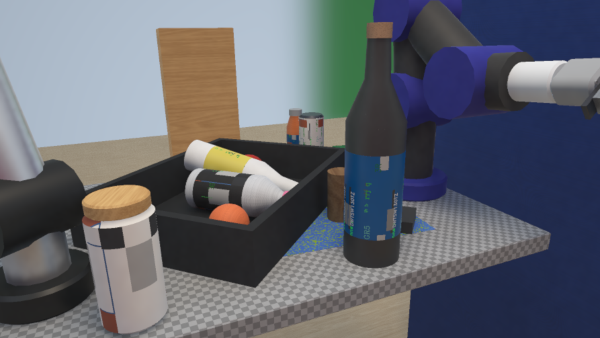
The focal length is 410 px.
**Question:** How much further from the lens than the bottle near [231, 190] is pixel [572, 329]? In centimeters, please. Leave out the unit.
**Answer:** 19

**Question:** How much further from the lens than the jar near [125, 258] is pixel [54, 263]? In centimeters, please. Leave out the unit.
**Answer:** 7

**Question:** How much further from the lens than pixel [255, 150] is pixel [447, 132]? In centimeters, please. Leave out the unit.
**Answer:** 22

**Question:** How much further from the lens than pixel [116, 182] is pixel [504, 135]? In centimeters, please. Leave out the unit.
**Answer:** 29

**Question:** Pixel [128, 205] is how far from the camera? In centimeters, please. Leave out the unit.
**Answer:** 38

